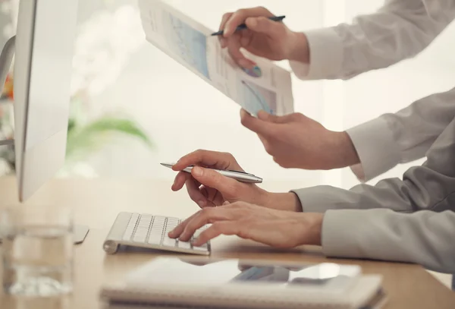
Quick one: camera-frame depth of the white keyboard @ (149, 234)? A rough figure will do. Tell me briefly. Approximately 1.3 metres.
